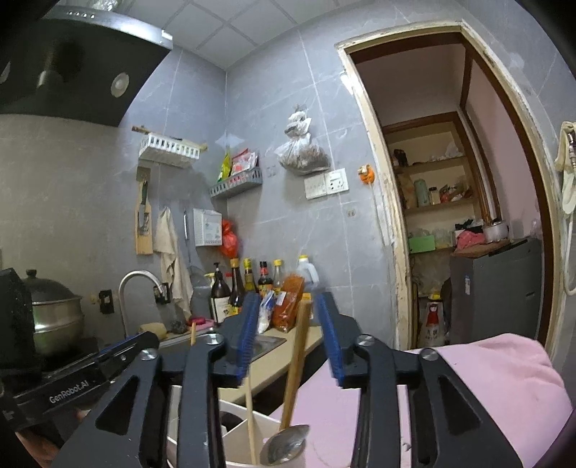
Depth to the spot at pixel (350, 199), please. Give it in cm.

Maybe 76.5 cm.

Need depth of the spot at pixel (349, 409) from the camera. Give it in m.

Its depth is about 0.262 m.

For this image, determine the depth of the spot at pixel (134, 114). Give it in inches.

26.7 in or so.

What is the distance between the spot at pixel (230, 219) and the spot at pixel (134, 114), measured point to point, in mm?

The distance is about 717 mm.

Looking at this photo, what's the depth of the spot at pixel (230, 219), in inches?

Estimated at 43.5 in.

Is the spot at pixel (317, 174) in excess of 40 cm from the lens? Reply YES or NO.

YES

